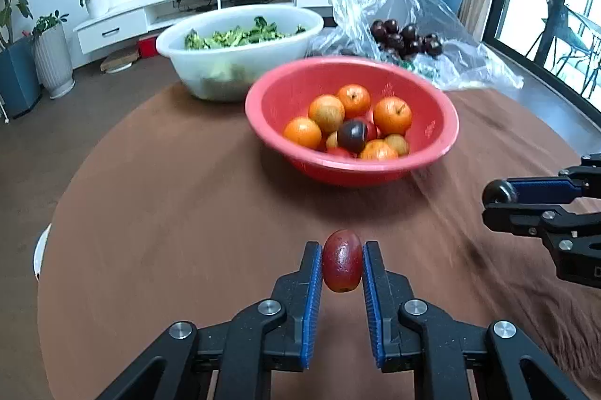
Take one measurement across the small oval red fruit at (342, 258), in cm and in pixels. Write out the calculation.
True size ≈ 2.7 cm
Edges: (342, 229), (342, 292)
Size in pixels = 292 − 229 = 63 px
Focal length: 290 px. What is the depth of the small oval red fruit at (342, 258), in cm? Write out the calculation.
Distance from the camera = focal length × true size ÷ size in pixels = 290 × 2.7 ÷ 63 = 12.4 cm
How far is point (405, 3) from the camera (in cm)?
42.0
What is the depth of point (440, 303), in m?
0.185
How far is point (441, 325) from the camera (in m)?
0.067
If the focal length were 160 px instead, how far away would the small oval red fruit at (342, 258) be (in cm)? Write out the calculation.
Distance from the camera = focal length × true size ÷ size in pixels = 160 × 2.7 ÷ 63 = 6.9 cm
